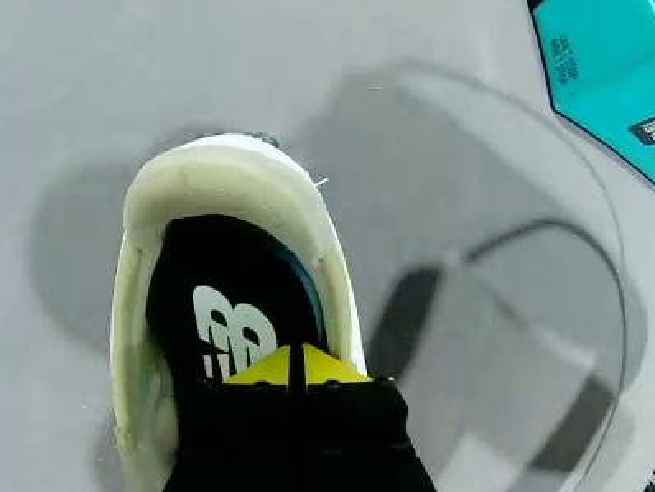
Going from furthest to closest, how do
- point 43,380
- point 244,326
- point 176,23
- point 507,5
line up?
point 507,5 → point 176,23 → point 43,380 → point 244,326

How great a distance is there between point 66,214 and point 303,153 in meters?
0.139

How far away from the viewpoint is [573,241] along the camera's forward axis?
0.807 ft

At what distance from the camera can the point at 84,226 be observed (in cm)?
15.5

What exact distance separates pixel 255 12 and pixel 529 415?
0.362 metres

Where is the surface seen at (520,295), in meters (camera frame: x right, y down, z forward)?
(0.141, 0.038, 0.225)

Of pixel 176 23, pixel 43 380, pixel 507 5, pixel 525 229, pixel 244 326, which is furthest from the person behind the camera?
pixel 507 5

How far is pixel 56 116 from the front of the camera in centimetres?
15.0

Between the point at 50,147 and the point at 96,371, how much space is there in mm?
132

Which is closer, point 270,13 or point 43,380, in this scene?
point 43,380

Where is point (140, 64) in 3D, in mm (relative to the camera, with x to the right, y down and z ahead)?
(-110, -107, 165)

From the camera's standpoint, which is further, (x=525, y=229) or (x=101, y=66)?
(x=525, y=229)

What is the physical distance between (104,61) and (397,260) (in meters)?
0.216

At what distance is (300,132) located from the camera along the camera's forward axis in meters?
0.188

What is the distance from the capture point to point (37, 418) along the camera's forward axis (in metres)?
0.136

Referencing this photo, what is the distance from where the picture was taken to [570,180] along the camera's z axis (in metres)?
0.249

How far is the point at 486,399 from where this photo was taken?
0.214 m

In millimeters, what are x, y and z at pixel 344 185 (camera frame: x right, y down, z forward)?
(10, -34, 193)

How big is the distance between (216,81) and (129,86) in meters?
0.053

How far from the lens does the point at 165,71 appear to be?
0.169 meters

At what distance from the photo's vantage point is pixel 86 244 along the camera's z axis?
6.08 inches

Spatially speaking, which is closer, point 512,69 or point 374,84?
point 374,84

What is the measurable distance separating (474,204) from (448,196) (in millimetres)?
22
